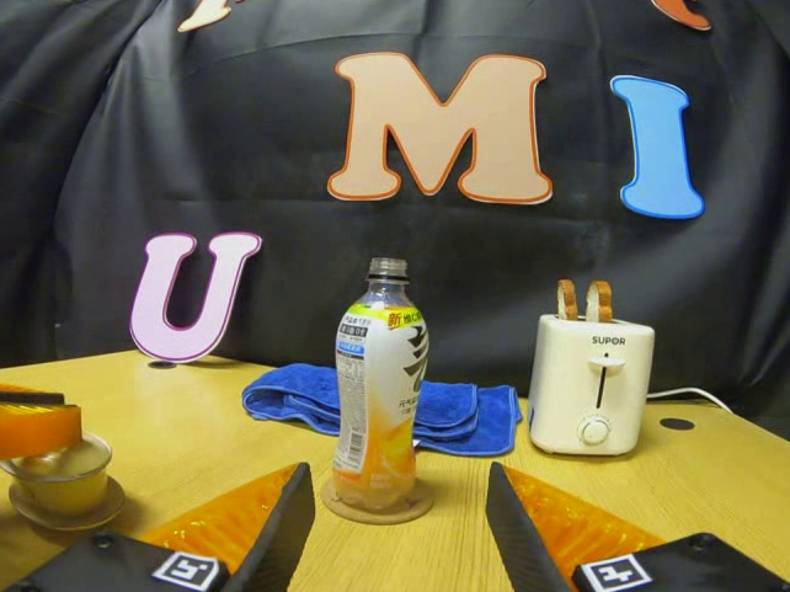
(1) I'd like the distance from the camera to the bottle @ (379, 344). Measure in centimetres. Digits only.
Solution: 24.2
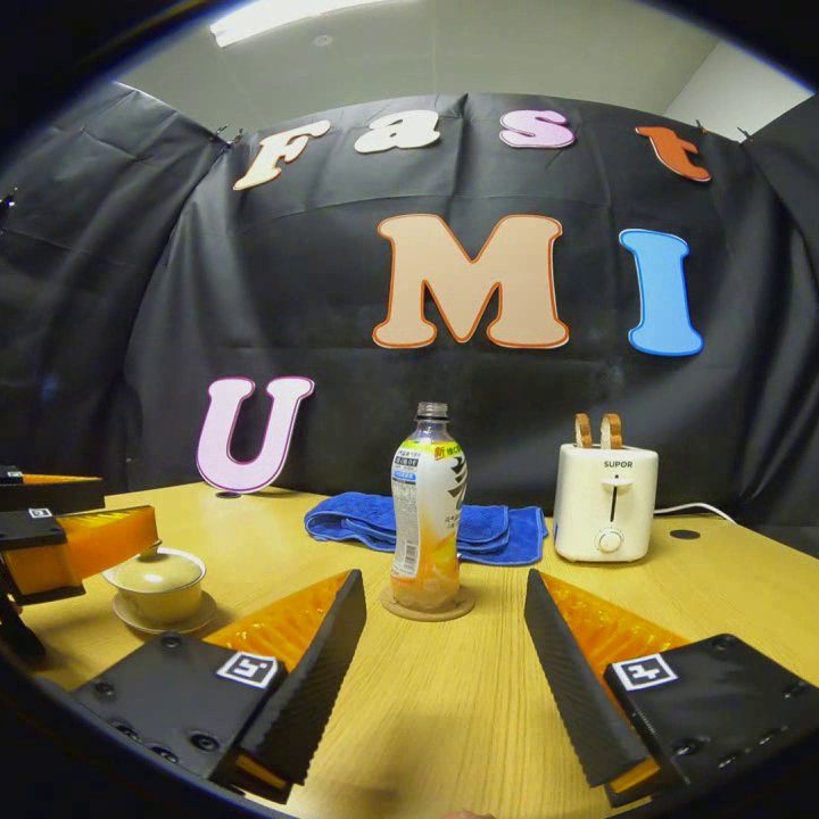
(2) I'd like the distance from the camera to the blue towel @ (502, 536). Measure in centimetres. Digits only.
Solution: 48.8
